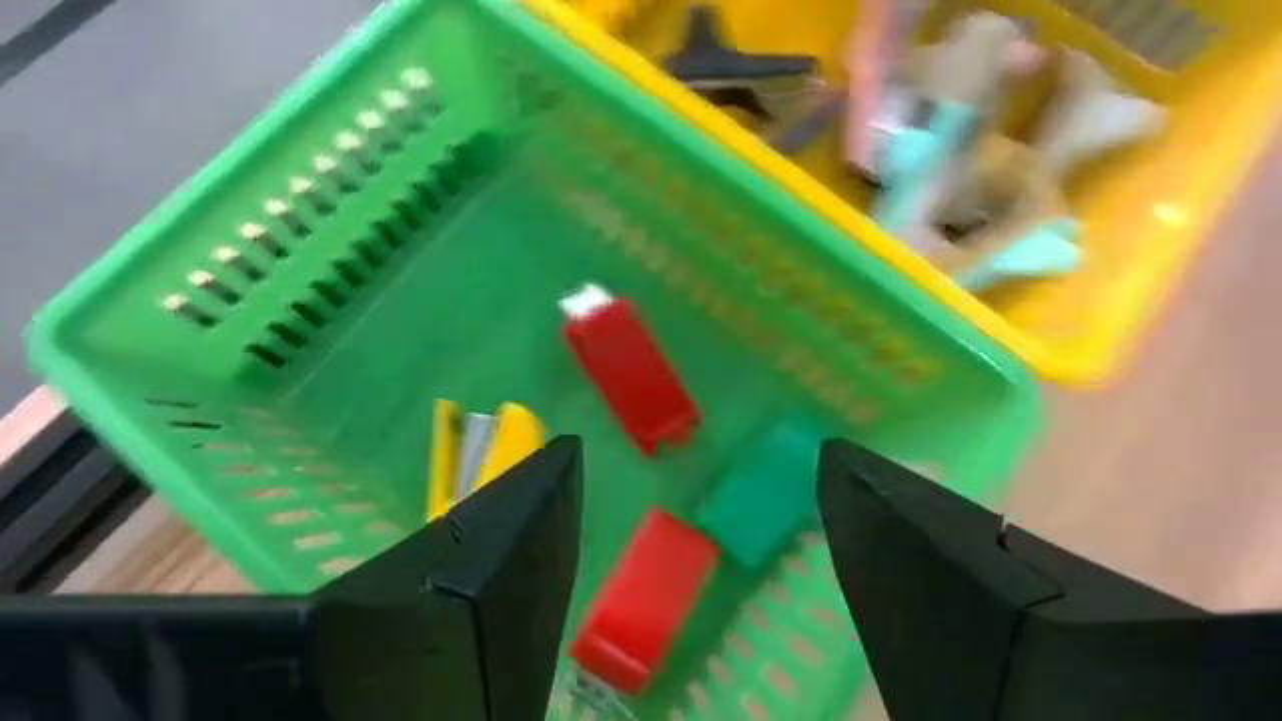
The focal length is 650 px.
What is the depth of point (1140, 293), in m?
0.120
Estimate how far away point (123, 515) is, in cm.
15.9
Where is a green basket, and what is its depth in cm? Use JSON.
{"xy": [303, 283], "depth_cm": 15.3}
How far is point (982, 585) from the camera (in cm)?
6.3
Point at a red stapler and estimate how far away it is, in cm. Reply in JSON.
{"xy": [625, 375], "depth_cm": 15.6}
